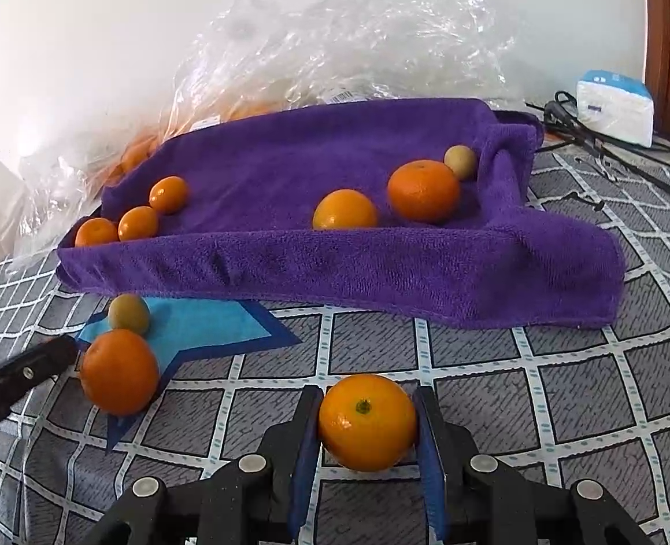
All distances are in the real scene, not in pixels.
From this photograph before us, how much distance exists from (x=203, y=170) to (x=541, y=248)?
0.315 metres

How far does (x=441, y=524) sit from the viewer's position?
58 millimetres

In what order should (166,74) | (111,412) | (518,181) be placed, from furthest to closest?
(166,74), (518,181), (111,412)

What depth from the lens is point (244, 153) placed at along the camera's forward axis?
0.337 meters

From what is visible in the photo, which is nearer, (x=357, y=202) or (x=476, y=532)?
(x=476, y=532)

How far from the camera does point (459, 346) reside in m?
0.139

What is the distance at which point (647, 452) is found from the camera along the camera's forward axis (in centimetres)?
7.9

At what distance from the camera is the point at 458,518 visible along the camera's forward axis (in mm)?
56

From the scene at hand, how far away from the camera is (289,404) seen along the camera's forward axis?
0.137 metres

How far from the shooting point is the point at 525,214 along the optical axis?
13.5 cm

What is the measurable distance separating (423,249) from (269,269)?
7.4 centimetres

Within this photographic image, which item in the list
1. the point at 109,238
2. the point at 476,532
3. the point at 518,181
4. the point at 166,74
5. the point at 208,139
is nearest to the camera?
the point at 476,532

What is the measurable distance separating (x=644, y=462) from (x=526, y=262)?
0.309 ft

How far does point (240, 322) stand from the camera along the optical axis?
177 mm

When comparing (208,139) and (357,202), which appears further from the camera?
(208,139)

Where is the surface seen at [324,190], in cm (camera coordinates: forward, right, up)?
(24.9, -0.8, 5.9)

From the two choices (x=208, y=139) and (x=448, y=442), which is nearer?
(x=448, y=442)

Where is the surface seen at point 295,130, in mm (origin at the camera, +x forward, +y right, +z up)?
(323, -40, 137)

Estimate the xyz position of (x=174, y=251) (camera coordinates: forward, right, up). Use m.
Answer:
(0.181, -0.088, 0.013)

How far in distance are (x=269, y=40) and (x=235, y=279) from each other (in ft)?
1.148

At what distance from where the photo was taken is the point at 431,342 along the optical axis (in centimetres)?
14.4

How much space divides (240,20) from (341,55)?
13.4 cm

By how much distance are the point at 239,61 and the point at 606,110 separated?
1.396ft
